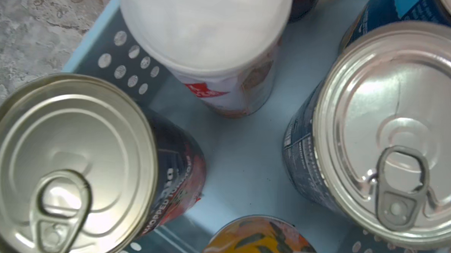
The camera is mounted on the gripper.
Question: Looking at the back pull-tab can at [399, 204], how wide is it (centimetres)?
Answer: 2.0 cm.

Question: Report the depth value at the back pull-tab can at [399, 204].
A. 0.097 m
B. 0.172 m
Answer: A.

